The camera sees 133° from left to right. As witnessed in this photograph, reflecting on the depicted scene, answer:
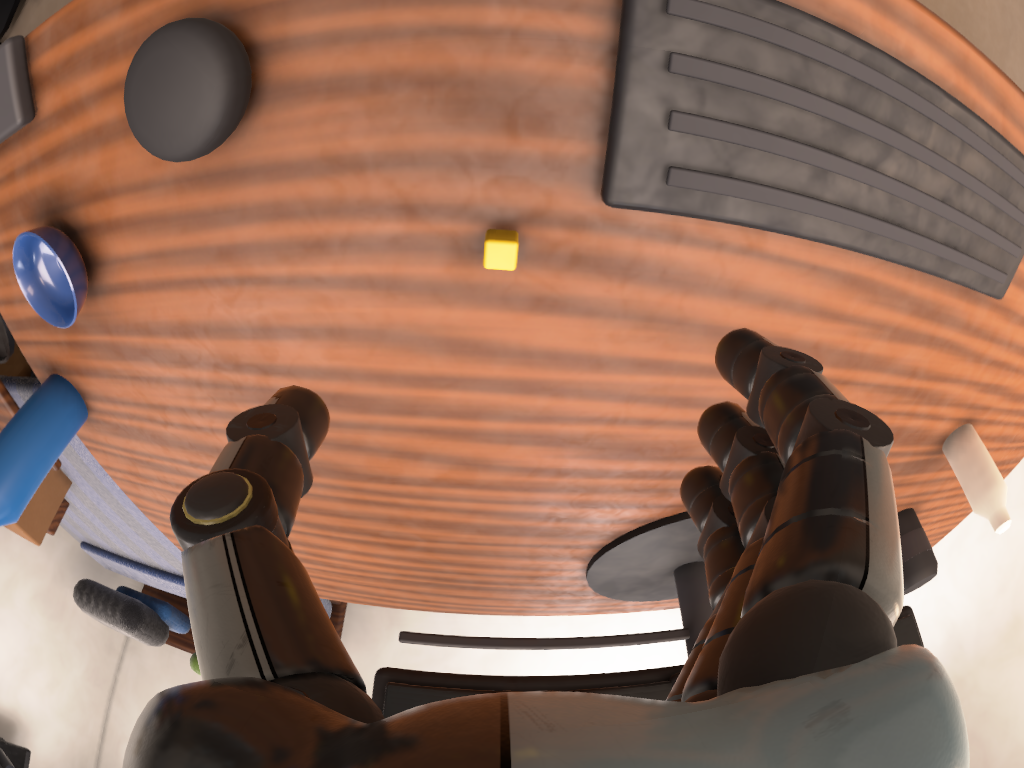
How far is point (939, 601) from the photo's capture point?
1.391 meters

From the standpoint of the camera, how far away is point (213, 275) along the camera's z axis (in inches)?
11.84

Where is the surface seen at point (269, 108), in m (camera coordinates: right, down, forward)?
(-0.158, -0.180, 0.217)

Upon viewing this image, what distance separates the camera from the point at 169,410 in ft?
1.361

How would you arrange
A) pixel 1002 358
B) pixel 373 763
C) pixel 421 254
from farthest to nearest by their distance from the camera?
1. pixel 1002 358
2. pixel 421 254
3. pixel 373 763

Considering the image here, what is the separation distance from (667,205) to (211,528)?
0.280 m

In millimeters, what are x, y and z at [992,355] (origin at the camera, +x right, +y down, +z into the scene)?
(652, -39, 338)

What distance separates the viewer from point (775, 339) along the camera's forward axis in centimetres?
34.2

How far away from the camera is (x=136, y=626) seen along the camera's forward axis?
1464 millimetres

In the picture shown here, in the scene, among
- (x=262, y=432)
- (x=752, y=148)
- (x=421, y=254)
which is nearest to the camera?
(x=262, y=432)

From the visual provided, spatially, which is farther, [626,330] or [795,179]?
[626,330]

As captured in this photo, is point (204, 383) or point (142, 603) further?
point (142, 603)

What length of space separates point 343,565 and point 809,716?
76.9cm

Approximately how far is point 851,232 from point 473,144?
281 millimetres

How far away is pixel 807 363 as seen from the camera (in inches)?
4.44

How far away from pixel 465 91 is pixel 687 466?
1.398ft

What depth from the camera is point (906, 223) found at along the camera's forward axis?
0.235 metres

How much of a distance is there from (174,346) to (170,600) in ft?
10.144

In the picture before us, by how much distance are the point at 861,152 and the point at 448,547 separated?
0.648m

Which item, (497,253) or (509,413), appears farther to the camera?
(509,413)

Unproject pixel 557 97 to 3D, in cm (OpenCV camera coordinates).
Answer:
(2.7, -17.1, 22.3)

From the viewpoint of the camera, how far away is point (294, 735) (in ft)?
0.100

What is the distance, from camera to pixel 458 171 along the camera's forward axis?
257mm
